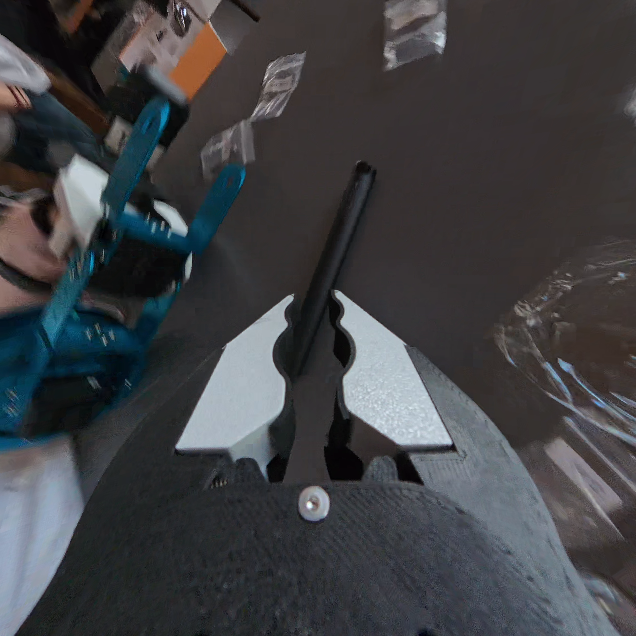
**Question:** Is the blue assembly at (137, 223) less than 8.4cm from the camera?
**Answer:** no

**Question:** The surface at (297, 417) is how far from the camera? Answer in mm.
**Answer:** 188mm

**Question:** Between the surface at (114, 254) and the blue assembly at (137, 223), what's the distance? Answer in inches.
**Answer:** 0.9in

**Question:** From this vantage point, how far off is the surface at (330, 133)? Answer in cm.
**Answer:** 21.0cm

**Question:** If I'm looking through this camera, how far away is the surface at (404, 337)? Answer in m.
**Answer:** 0.167m

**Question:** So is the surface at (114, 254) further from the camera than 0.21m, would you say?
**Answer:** no

